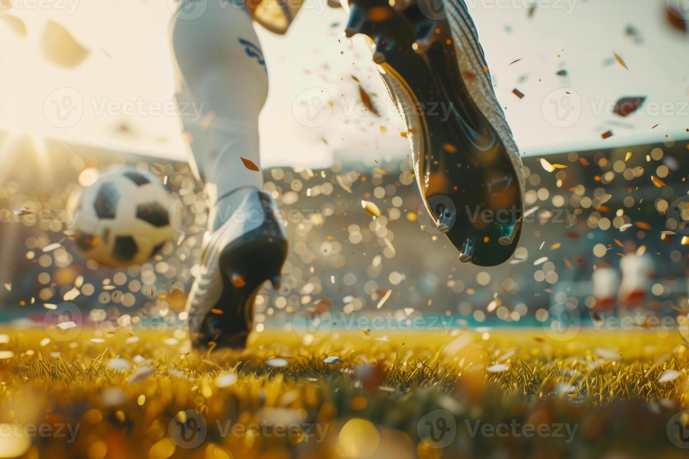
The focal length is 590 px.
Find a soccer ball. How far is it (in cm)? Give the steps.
Location: (121, 218)
Endpoints: (80, 248), (164, 188)
Apparent size = √((164 - 80)² + (248 - 188)²) = 103 px
Physical size ≈ 20.8 cm
Distance = focal length × physical size / apparent size = 590 × 20.8 / 103 = 119.1 cm
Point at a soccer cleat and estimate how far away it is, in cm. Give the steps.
Location: (236, 268)
Endpoints: (207, 345), (262, 193)
Apparent size = √((262 - 207)² + (345 - 193)²) = 162 px
Physical size ≈ 25.8 cm
Distance = focal length × physical size / apparent size = 590 × 25.8 / 162 = 94.0 cm
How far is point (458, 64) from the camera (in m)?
0.836
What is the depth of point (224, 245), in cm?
91.1
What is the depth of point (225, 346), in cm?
98.3
